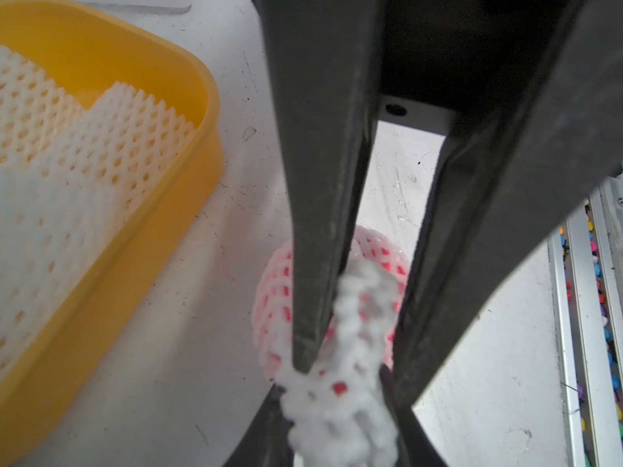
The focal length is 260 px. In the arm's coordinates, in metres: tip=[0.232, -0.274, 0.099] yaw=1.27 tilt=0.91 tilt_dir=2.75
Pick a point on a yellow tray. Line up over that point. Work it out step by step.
Yellow tray: pixel (197, 81)
Going straight down, the gripper lands at: (339, 378)
Gap right in the image: about -0.087 m
Gap up in the image: about 0.157 m
Image right, in the arm's axes = (cos(yaw), sin(yaw)) = (cos(1.27), sin(1.27)) = (0.296, 0.955)
Image up, in the arm's axes = (-sin(yaw), cos(yaw)) = (-0.955, 0.296)
Move = gap right * image right + gap up * image up = -0.087 * (0.296, 0.955) + 0.157 * (-0.955, 0.296) = (-0.176, -0.037) m
Target = tip + move = (0.232, -0.274) + (-0.176, -0.037) = (0.056, -0.311) m
Distance to move = sqrt((-0.176)^2 + (-0.037)^2) = 0.180 m
Lined up to begin with (within 0.02 m)? 0.180 >= 0.02, so no
